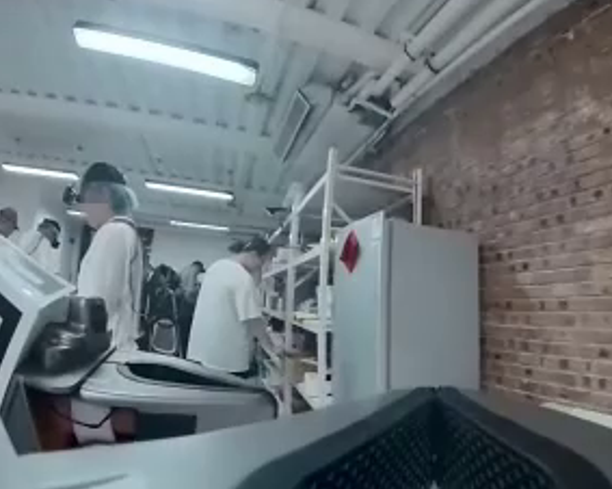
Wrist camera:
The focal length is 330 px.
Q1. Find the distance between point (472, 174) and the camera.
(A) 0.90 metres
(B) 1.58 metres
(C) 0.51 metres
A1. (B)

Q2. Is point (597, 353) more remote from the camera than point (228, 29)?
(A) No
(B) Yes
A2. (A)

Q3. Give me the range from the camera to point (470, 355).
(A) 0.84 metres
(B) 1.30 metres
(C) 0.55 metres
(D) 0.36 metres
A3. (B)

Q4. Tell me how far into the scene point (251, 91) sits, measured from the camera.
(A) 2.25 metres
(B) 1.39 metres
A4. (A)

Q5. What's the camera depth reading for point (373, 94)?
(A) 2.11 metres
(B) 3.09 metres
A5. (A)

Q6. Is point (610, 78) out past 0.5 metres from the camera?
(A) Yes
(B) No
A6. (A)

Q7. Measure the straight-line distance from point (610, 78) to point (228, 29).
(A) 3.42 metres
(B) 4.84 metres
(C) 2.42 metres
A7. (C)

